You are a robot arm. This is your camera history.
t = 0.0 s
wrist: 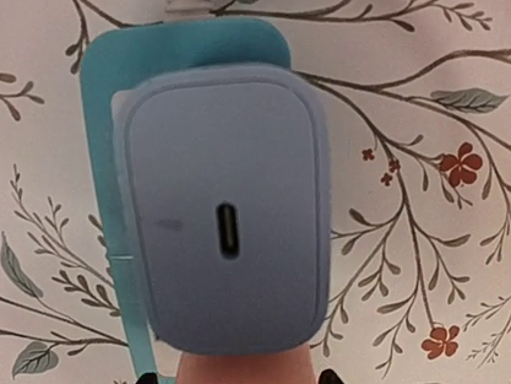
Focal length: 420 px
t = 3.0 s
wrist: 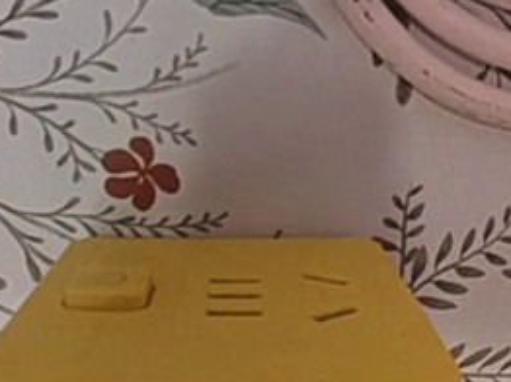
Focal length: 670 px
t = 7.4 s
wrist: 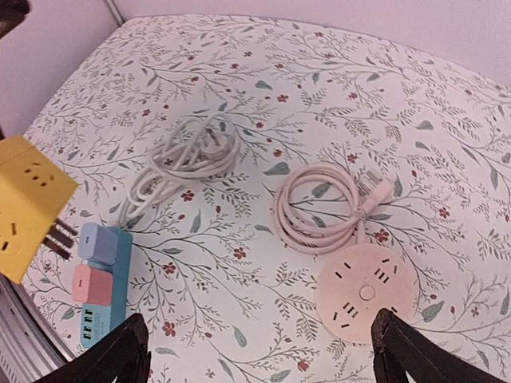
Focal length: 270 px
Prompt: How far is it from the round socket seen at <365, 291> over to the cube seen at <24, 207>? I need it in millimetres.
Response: ~272 mm

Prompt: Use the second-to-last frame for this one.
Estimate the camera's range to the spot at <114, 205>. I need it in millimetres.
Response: ~128 mm

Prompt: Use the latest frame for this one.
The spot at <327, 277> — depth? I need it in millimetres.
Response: ~249 mm

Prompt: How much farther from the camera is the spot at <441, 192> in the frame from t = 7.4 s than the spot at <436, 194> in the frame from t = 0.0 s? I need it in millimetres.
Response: 159 mm

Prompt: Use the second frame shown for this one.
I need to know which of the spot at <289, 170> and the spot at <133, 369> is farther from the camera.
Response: the spot at <289, 170>

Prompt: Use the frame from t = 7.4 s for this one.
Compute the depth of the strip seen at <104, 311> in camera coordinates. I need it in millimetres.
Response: ~263 mm

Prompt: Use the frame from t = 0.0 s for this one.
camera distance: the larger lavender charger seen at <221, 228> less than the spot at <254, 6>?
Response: yep

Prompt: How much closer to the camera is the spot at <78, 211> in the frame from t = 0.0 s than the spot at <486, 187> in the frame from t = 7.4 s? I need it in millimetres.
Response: 148 mm

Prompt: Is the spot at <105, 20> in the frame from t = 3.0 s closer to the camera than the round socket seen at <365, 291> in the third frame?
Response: yep

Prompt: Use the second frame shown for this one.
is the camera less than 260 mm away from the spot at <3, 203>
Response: yep

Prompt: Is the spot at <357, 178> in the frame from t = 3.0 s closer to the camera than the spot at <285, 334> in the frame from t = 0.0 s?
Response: nope

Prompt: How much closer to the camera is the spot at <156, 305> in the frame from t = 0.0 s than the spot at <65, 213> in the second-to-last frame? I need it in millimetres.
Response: 68 mm

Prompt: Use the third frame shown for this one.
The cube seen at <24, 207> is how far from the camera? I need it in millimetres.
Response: ~102 mm

